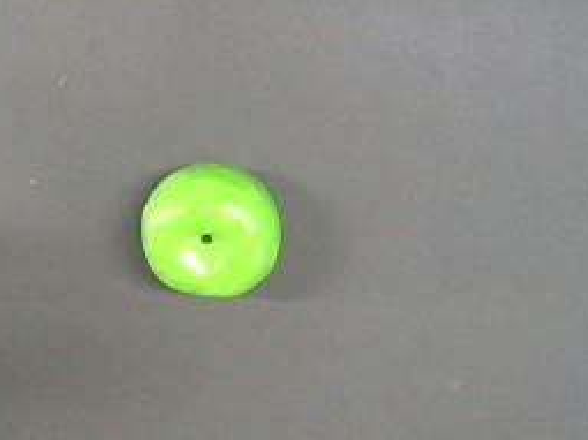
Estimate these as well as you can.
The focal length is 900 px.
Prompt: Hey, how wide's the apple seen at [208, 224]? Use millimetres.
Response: 75 millimetres

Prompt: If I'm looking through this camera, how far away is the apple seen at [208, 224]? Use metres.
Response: 0.474 metres

